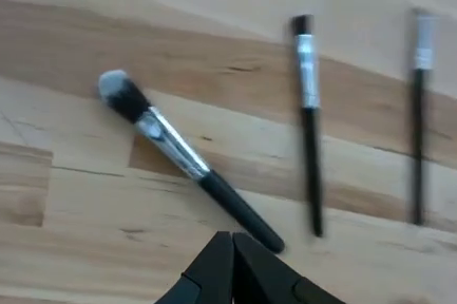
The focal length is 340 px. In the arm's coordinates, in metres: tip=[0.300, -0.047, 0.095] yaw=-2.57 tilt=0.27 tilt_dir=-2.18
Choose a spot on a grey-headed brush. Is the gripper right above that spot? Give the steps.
Grey-headed brush: pixel (179, 156)
Where the gripper would land: (181, 184)
Error right in the image ≈ -0.001 m
Error up in the image ≈ 0.016 m
Image right, in the arm's axes = (cos(yaw), sin(yaw)) = (cos(-2.57), sin(-2.57)) = (-0.841, -0.541)
Image up, in the arm's axes = (-sin(yaw), cos(yaw)) = (0.541, -0.841)
Move = error right × image right + error up × image up = -0.001 × (-0.841, -0.541) + 0.016 × (0.541, -0.841) = (0.009, -0.013) m
Target = tip + move = (0.300, -0.047) + (0.009, -0.013) = (0.309, -0.060) m
Distance to move = √(0.009² + (-0.013)²) = 0.016 m
Lined up (within 0.02 m)? 0.016 < 0.02, so yes
